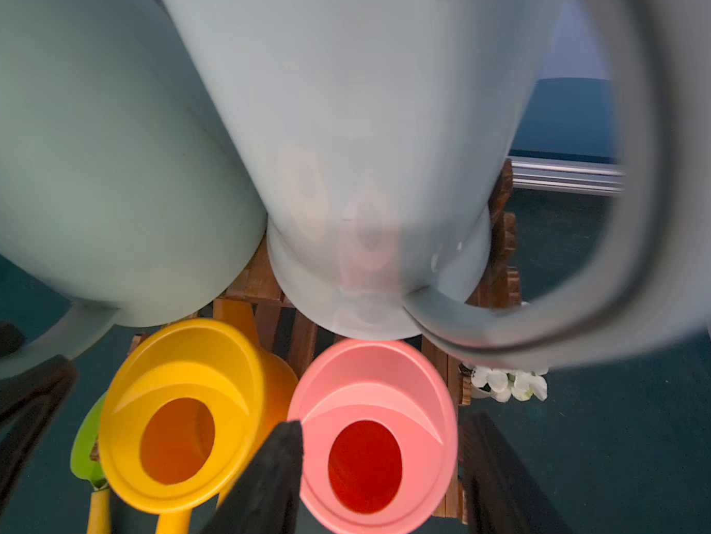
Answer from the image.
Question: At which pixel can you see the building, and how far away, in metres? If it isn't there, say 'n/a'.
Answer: n/a

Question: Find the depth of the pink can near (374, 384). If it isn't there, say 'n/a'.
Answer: I'd estimate 0.206 m.

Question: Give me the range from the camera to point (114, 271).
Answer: Roughly 0.161 m from the viewpoint.

